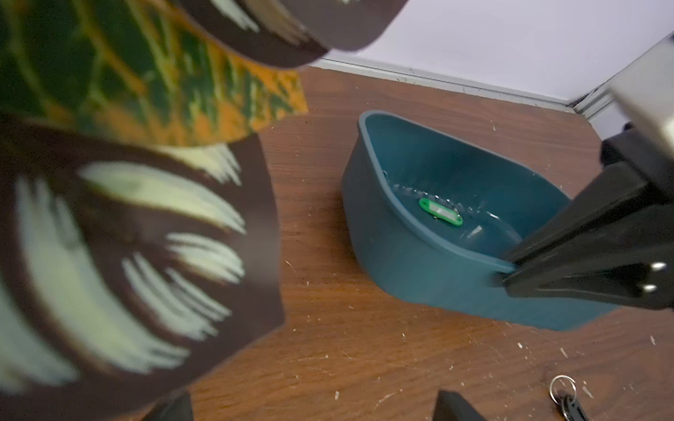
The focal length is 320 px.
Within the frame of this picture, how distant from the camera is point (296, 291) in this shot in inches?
9.71

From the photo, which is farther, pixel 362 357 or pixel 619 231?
pixel 362 357

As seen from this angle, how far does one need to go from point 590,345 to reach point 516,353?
0.117 meters

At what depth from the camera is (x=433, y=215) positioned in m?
0.344

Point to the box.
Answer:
(418, 273)

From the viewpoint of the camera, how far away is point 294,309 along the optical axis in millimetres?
240

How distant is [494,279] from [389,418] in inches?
4.70

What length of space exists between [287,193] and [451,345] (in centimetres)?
18.9

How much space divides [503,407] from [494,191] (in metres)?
0.191

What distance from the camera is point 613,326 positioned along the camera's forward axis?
403 millimetres

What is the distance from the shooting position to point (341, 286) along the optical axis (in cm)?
26.6

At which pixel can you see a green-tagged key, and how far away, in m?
(439, 211), 0.345 m

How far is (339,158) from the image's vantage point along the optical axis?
333 millimetres

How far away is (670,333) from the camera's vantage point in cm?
44.9

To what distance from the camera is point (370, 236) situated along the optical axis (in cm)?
22.3

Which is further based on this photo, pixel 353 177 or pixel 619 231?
pixel 353 177

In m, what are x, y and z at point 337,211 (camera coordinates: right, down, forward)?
(-0.001, 0.002, 0.300)

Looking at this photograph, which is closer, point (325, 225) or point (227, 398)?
point (227, 398)

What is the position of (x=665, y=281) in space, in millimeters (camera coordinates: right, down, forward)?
(164, 33, 177)
